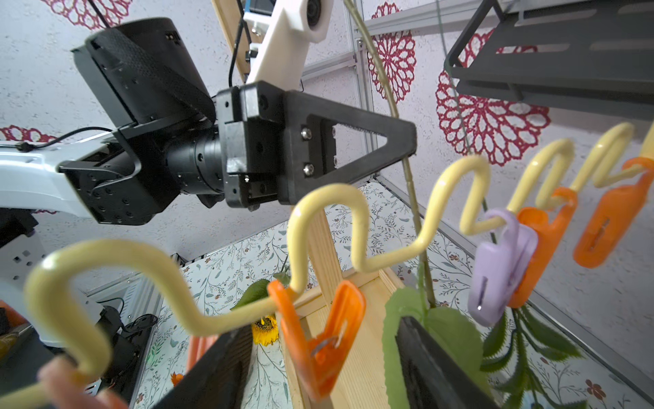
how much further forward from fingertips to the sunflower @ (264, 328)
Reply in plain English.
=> The fingertips would draw level with the sunflower @ (264, 328) after a forward move of 23.9 cm.
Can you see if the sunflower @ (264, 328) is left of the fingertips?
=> yes
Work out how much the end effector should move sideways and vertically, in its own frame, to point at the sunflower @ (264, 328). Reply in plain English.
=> Aligning the claw with the sunflower @ (264, 328) in the gripper's own frame takes 12.2 cm to the left and 33.1 cm down.
